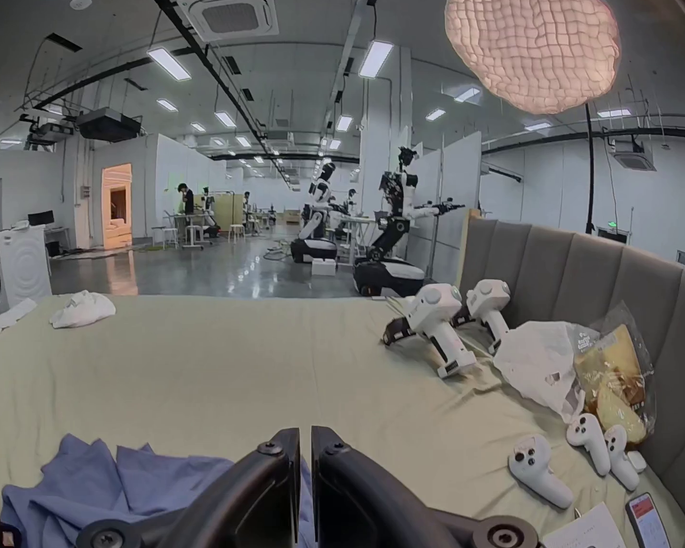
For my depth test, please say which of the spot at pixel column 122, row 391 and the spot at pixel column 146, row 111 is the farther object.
spot at pixel column 146, row 111
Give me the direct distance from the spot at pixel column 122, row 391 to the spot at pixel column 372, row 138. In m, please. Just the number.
6.25
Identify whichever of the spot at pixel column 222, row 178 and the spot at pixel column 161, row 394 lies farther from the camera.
spot at pixel column 222, row 178
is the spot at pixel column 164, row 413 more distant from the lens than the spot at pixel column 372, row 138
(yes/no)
no
